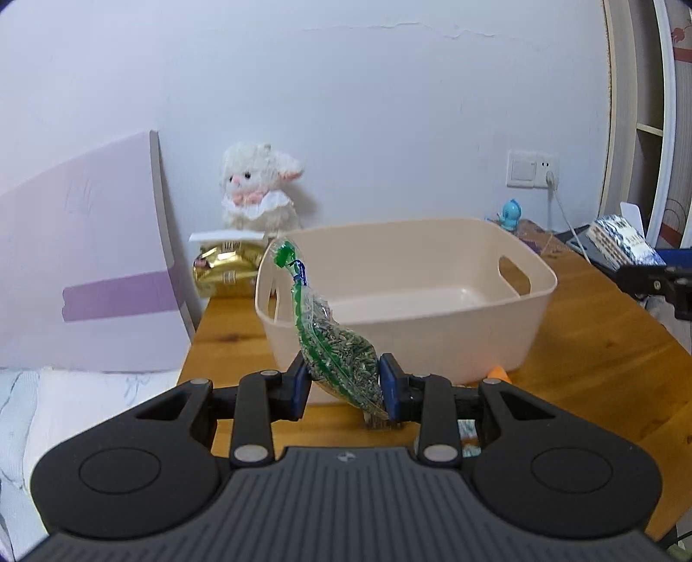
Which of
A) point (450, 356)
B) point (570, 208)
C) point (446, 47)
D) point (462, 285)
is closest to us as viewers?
point (450, 356)

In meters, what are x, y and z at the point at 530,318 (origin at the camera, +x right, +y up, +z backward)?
(0.169, -0.034, -0.263)

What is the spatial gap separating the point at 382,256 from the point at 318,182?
0.29 m

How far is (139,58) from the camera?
1.440 ft

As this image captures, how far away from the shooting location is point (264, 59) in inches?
19.62

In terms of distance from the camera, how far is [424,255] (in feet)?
1.42

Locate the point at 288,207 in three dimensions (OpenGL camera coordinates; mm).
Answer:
(-102, 130, -548)

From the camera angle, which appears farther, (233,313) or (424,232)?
(233,313)

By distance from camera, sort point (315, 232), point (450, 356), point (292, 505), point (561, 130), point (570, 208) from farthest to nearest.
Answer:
1. point (570, 208)
2. point (561, 130)
3. point (315, 232)
4. point (450, 356)
5. point (292, 505)

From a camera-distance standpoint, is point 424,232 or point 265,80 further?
point 265,80

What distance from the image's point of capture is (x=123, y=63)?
43.3cm

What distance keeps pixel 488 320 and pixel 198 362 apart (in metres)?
0.34

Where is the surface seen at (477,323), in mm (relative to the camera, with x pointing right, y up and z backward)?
(108, -34, -250)

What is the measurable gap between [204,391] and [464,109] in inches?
27.99

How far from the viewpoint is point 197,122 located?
539 mm

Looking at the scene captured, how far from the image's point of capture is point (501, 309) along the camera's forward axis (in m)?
0.25

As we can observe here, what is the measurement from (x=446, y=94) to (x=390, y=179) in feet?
0.74

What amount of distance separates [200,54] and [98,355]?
2.424 feet

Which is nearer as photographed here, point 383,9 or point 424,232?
point 424,232

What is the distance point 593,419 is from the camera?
9.54 inches

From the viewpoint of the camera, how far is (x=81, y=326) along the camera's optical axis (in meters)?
0.59

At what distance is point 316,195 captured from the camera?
655 mm

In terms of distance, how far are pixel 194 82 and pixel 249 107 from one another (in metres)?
0.13
